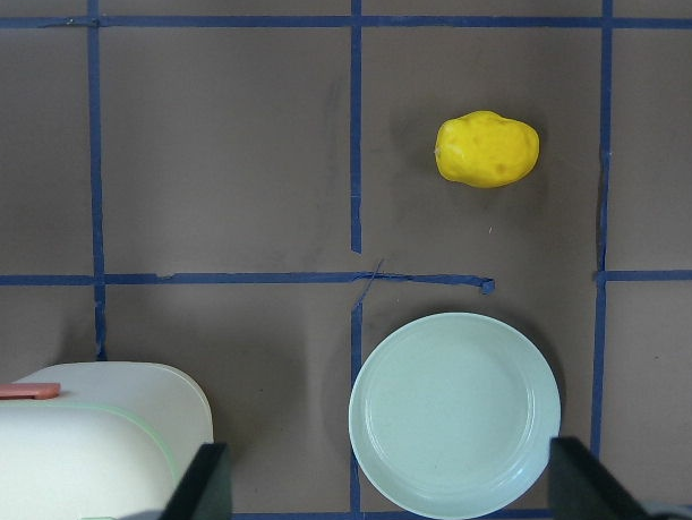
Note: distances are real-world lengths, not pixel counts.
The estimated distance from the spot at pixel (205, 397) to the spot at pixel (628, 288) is 16.6 in.
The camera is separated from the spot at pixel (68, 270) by 19.6 in.
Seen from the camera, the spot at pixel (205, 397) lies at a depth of 20.0 in.
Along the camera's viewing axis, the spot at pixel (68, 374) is 17.4 in out.
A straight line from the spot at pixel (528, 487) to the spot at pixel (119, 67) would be 21.4 in long.
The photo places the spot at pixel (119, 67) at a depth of 19.0 in.
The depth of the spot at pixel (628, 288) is 19.8 in.
